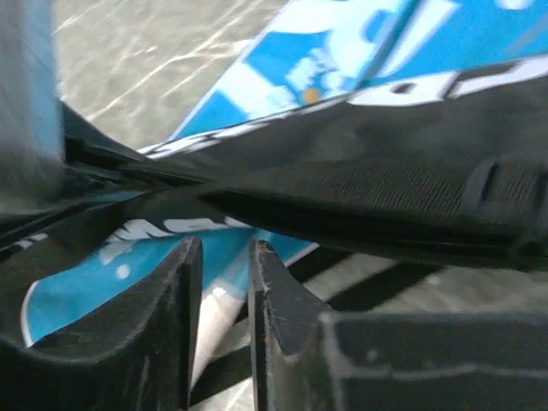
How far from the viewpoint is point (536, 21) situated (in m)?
0.296

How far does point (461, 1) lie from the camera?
0.319m

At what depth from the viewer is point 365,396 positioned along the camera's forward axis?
0.116ft

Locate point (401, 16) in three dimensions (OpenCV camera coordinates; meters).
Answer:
(0.084, -0.126, 0.329)

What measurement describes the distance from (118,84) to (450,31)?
0.284 meters

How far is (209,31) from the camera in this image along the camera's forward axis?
1.359ft

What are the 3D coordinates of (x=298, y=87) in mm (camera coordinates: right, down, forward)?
(17, -82, 343)

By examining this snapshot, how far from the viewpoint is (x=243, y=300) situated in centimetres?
31.4

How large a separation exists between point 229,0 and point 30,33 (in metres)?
0.376

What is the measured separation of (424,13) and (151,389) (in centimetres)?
31.4

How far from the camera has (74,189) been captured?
0.164 m

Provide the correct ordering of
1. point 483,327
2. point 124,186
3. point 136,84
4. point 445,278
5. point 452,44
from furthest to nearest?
point 136,84, point 452,44, point 445,278, point 124,186, point 483,327

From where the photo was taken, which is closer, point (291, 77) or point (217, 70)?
point (291, 77)

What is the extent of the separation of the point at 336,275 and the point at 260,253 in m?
0.188

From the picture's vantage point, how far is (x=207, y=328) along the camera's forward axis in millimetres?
309

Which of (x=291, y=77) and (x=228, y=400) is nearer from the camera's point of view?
(x=228, y=400)

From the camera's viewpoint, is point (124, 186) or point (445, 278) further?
point (445, 278)

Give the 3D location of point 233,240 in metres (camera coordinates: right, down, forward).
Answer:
(-0.028, 0.023, 0.329)

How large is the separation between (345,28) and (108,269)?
247 mm

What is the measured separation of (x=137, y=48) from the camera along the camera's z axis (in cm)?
44.3

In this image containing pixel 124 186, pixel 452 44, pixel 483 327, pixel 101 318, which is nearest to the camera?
pixel 483 327

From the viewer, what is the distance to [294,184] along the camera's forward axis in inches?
7.34

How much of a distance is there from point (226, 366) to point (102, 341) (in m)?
0.265
